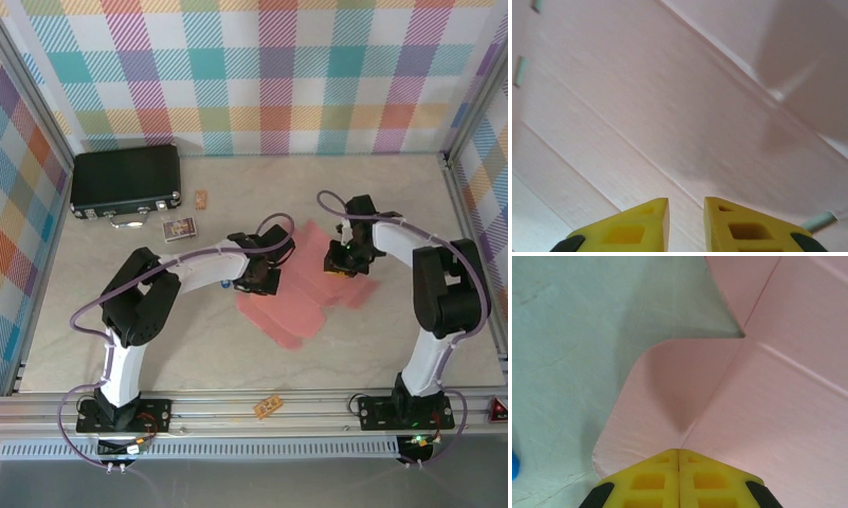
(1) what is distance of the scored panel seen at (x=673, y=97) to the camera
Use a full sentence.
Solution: In camera coordinates, the scored panel seen at (x=673, y=97) has a depth of 9.4cm.
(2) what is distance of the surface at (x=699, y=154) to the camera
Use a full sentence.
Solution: In camera coordinates, the surface at (x=699, y=154) has a depth of 10.0cm.
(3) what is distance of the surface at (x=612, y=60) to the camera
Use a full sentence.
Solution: In camera coordinates, the surface at (x=612, y=60) has a depth of 9.8cm.
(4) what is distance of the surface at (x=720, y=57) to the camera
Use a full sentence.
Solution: In camera coordinates, the surface at (x=720, y=57) has a depth of 8.2cm.
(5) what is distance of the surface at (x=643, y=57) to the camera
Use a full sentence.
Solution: In camera coordinates, the surface at (x=643, y=57) has a depth of 9.3cm.
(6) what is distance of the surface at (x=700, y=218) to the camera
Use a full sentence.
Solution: In camera coordinates, the surface at (x=700, y=218) has a depth of 11.3cm.
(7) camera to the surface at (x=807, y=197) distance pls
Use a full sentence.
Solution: Measured from the camera, the surface at (x=807, y=197) is 8.9cm away.
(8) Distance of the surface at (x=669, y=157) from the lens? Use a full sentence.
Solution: Looking through the camera, the surface at (x=669, y=157) is about 10.6cm away.
